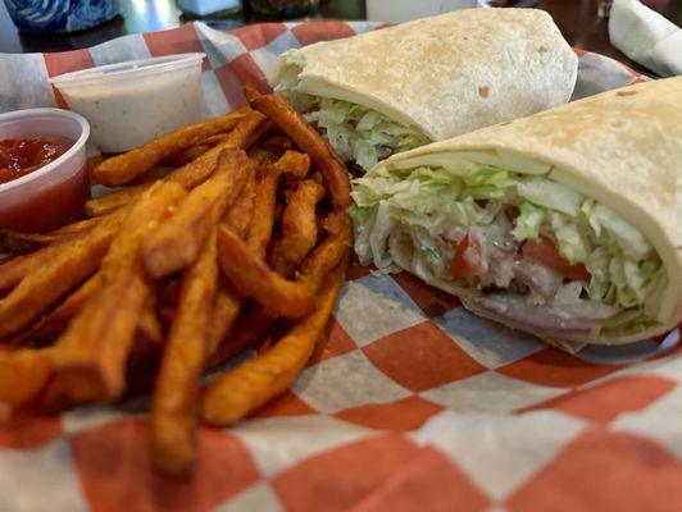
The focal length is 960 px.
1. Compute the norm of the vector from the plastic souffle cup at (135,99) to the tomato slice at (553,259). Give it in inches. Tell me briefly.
Around 6.9 inches.
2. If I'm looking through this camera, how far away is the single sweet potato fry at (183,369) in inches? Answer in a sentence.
It's roughly 9.6 inches from the lens.
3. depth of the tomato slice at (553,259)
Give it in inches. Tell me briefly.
11.8 inches, roughly.
